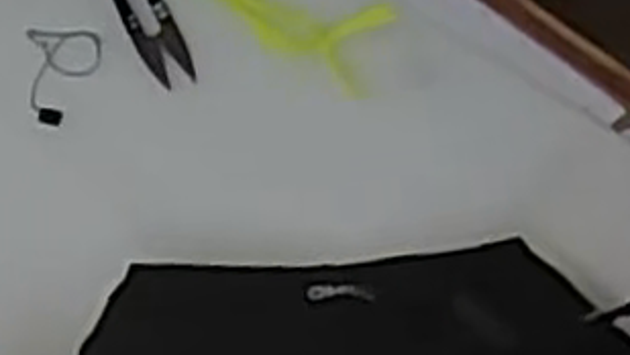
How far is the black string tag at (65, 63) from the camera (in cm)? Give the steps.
Endpoints: (54, 29), (54, 127)
Physical size ≈ 4.5 cm
Apparent size = 127 − 29 = 98 px
Focal length ≈ 1480 px
Distance = focal length × physical size ÷ apparent size = 1480 × 4.5 ÷ 98 = 68.0 cm
